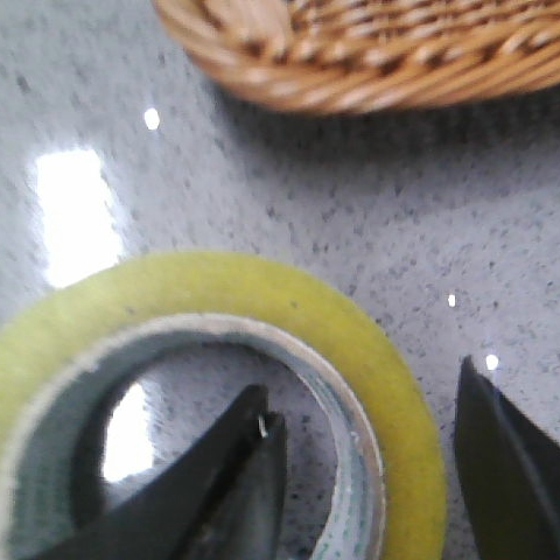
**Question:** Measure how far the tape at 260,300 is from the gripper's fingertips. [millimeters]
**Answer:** 38

